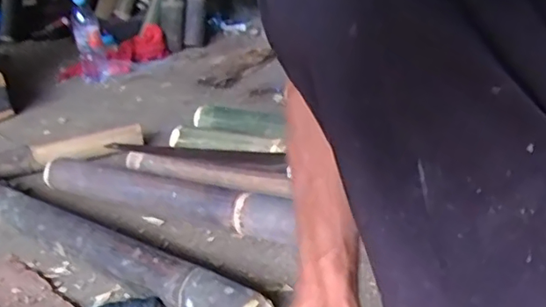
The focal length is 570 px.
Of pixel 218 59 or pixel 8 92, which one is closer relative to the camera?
pixel 8 92

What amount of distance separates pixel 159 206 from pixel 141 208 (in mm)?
32

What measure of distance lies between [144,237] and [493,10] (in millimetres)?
719

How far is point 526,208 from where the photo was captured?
0.738ft

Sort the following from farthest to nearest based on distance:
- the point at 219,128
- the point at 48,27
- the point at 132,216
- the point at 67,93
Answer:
the point at 48,27, the point at 67,93, the point at 219,128, the point at 132,216

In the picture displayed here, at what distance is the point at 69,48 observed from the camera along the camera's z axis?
1.610 meters

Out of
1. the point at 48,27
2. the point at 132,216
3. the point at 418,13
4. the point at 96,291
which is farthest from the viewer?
the point at 48,27

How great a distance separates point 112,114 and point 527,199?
1132 millimetres

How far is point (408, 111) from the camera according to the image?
0.654 ft

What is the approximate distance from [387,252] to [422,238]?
0.015 meters

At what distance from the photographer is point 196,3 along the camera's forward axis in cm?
155.3

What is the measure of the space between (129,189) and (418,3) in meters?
0.732

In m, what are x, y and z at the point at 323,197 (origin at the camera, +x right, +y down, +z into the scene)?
(0.035, 0.031, 0.396)

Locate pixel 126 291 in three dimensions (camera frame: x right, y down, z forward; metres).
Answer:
(-0.183, 0.172, 0.708)

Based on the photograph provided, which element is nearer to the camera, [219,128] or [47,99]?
[219,128]

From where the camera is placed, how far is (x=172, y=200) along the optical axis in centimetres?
81.2

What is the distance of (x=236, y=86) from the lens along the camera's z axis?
135.2 cm

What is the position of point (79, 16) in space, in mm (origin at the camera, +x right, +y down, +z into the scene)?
(-433, -307, 1287)

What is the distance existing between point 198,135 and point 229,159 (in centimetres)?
11.7

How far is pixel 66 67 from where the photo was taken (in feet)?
4.910

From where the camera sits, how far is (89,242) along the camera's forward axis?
2.363 feet

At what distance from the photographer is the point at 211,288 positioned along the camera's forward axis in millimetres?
618

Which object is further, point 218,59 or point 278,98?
point 218,59
